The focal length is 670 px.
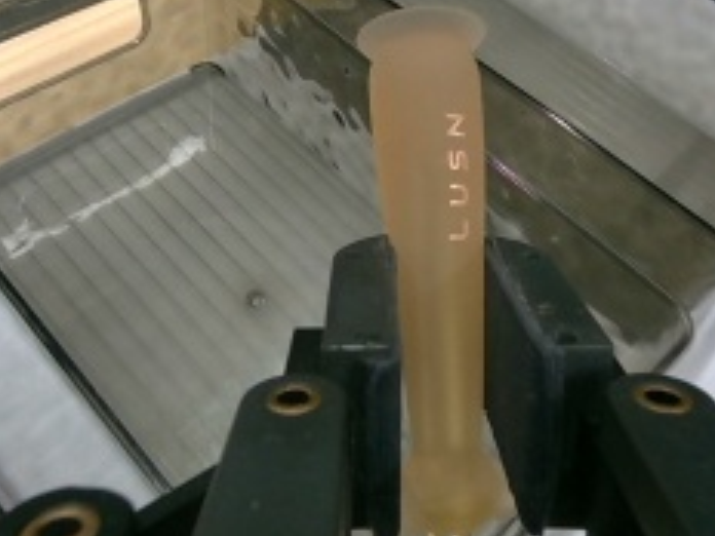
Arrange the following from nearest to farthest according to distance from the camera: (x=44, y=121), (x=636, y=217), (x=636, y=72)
1. (x=636, y=217)
2. (x=44, y=121)
3. (x=636, y=72)

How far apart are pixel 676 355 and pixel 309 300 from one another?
14.4cm

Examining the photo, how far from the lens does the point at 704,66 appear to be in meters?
0.349

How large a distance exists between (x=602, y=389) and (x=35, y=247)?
0.876 ft

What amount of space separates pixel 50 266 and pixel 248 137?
4.27 inches

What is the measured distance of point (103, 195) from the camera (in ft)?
0.989

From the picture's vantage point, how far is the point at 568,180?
264mm

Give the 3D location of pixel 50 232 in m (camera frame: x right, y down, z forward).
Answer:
(-0.130, -0.015, 0.288)

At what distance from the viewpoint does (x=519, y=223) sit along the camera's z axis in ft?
0.807

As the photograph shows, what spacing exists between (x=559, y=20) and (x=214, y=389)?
0.983 ft

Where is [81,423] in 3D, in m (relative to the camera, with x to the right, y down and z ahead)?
(-0.100, 0.057, 0.249)

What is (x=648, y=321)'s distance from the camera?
224 mm

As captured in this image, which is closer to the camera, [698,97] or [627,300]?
[627,300]

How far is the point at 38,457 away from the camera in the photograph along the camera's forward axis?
24.1 cm

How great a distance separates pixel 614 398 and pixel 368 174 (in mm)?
251

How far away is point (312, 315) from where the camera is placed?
281 millimetres

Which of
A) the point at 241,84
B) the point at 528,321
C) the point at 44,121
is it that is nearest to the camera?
the point at 528,321

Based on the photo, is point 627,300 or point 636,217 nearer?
point 627,300

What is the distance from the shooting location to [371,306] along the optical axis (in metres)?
0.080

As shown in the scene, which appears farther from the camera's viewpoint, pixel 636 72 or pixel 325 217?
pixel 636 72

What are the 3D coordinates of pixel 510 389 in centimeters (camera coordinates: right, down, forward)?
(1.8, 1.5, 8.1)

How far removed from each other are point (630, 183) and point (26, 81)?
24.9 centimetres

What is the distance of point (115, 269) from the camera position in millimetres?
282
